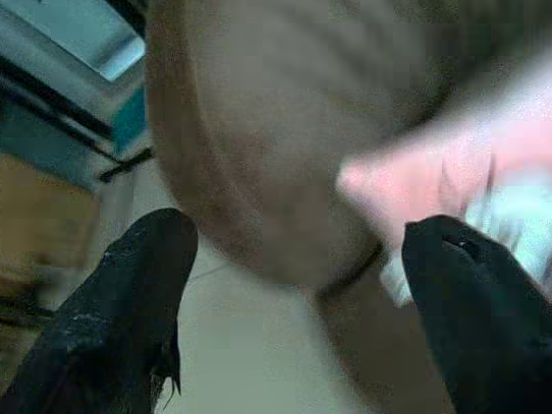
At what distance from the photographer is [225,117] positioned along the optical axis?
0.38m

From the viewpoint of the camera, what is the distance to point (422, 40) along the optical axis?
0.45 m

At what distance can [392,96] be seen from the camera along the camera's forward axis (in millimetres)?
463

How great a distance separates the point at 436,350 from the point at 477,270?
2.2 cm

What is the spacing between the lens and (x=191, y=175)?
391 millimetres

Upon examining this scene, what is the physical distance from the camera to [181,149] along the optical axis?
394 mm

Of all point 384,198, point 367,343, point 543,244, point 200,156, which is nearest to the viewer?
point 543,244

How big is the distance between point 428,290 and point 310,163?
0.32 meters

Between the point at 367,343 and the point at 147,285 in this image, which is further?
the point at 367,343

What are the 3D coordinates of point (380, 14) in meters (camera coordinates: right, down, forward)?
(0.109, -0.201, 0.431)

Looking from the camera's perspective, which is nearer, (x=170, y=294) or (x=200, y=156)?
(x=170, y=294)

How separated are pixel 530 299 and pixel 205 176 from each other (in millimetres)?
340

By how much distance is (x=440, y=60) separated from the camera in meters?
0.47

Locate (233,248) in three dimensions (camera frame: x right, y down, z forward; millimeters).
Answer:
(-41, 41, 404)

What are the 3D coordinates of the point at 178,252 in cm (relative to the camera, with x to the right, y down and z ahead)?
(-2.1, 1.0, 9.2)

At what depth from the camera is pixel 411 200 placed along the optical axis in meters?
0.28

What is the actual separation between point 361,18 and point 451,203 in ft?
0.84

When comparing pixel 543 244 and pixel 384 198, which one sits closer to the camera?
pixel 543 244

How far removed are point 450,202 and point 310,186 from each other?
0.16m

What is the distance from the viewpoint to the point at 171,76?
402mm

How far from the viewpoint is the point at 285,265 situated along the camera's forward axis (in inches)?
16.11

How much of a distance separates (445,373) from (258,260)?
12.99 inches

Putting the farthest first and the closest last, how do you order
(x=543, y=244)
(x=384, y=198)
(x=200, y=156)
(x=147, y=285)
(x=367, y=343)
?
(x=367, y=343), (x=200, y=156), (x=384, y=198), (x=543, y=244), (x=147, y=285)
